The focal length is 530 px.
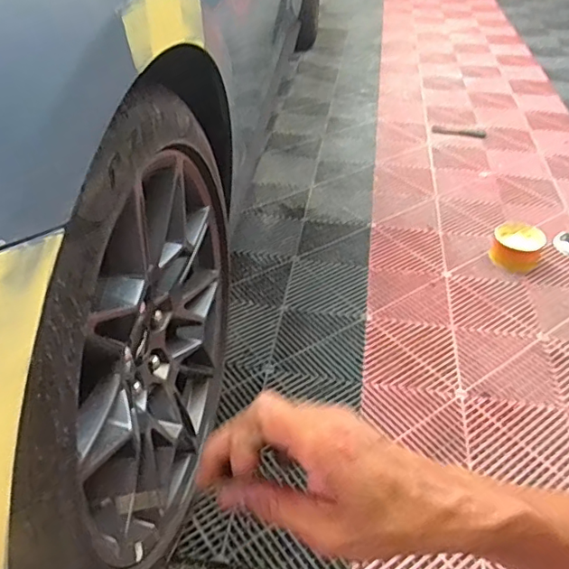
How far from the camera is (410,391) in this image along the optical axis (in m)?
1.087

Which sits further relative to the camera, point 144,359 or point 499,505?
point 144,359

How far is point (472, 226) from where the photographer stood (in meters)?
1.602

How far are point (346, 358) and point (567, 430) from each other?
451mm

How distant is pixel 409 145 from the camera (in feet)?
6.648

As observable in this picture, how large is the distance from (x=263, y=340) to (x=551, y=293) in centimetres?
75.5

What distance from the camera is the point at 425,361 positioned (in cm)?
115.1

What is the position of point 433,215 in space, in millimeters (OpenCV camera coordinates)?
(461, -214, 1646)

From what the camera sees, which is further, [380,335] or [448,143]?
[448,143]

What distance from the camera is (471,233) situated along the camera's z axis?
1.575m

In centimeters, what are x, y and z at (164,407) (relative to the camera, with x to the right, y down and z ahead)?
(-17.7, 18.2, 78.4)

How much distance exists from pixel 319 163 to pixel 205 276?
44.36 inches

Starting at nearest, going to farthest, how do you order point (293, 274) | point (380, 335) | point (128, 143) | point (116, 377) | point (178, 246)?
point (128, 143) → point (116, 377) → point (178, 246) → point (380, 335) → point (293, 274)

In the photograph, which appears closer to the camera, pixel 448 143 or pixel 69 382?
pixel 69 382

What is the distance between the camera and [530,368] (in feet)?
3.729

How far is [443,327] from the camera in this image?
1.238 m

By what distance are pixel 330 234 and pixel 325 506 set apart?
4.197ft

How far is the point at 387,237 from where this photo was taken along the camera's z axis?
1.530 metres

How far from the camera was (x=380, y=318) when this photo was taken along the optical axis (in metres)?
1.260

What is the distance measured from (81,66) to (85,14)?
1.51 inches

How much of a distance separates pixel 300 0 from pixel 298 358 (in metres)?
2.070

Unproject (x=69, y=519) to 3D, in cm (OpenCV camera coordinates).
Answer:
(-18.7, 20.5, 46.3)

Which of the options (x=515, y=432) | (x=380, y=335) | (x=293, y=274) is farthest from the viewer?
(x=293, y=274)
